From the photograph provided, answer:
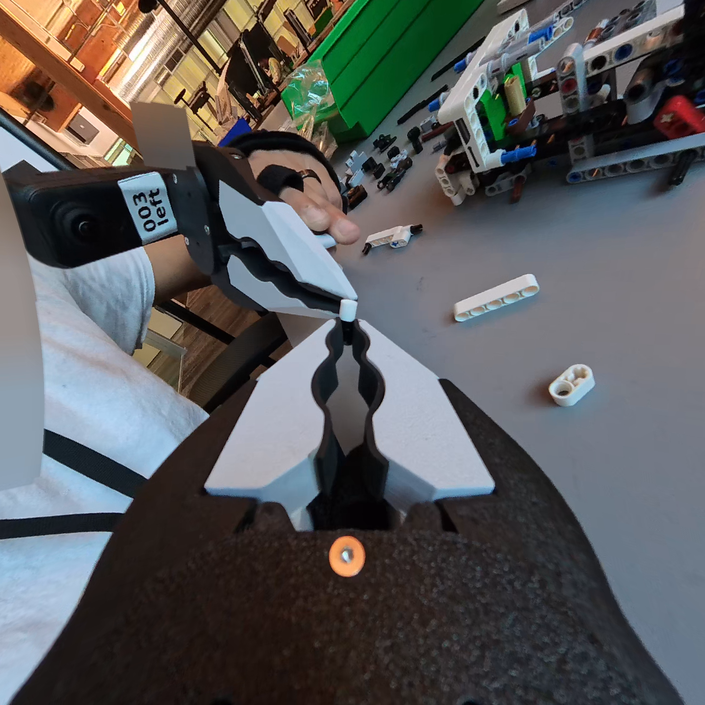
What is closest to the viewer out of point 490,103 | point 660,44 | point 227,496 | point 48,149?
point 227,496

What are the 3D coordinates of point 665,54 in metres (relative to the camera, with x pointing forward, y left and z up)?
(0.112, -0.119, 0.113)

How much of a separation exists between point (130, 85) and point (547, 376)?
6.623m

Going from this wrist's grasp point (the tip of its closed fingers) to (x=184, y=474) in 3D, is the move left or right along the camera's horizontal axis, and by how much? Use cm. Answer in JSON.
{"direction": "left", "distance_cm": 3.7}

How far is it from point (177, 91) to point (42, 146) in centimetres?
578.2

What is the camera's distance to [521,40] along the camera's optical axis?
0.140 metres

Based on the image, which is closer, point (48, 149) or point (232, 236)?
point (232, 236)

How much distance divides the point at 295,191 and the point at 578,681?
193 mm

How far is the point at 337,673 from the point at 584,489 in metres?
0.096

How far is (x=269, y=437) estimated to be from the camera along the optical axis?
0.248 ft

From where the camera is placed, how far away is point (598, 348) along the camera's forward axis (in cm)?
11.3

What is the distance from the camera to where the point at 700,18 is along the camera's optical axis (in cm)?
9.4

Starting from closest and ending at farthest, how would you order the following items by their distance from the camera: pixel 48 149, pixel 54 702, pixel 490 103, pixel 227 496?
pixel 54 702 < pixel 227 496 < pixel 490 103 < pixel 48 149

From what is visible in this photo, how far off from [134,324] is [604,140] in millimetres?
417

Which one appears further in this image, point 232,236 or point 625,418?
point 232,236

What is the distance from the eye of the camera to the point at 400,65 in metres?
0.390

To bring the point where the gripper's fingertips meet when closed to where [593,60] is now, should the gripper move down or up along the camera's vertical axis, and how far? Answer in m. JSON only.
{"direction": "up", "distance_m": 0.111}

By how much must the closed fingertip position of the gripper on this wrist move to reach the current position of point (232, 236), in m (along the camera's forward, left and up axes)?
(0.018, 0.068, 0.052)

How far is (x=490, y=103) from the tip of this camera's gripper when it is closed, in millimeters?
139

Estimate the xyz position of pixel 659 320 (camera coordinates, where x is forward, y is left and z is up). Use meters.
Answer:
(0.105, -0.109, 0.011)

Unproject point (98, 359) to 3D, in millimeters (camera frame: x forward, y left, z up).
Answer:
(242, 208, -6)

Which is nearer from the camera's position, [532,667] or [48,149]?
[532,667]

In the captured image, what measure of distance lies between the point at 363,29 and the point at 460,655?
525 mm

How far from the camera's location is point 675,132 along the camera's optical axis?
0.412 ft

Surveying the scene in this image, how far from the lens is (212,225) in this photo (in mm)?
182

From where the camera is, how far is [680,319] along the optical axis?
4.01 inches

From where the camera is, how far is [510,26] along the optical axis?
0.504 feet
